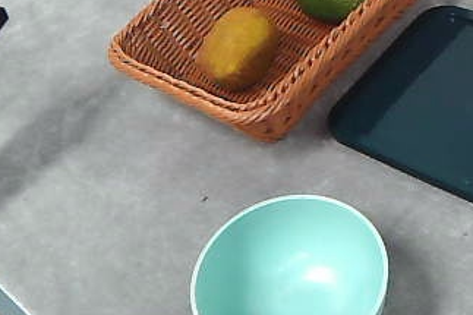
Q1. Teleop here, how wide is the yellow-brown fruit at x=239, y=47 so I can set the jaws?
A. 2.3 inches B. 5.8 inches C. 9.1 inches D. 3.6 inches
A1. A

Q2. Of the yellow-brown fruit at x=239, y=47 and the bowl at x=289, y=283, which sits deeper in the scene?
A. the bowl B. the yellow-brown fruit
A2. B

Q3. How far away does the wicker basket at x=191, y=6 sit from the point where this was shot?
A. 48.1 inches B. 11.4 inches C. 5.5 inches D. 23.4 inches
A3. D

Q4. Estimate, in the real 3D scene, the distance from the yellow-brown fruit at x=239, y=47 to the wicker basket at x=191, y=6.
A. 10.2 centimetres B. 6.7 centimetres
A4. A

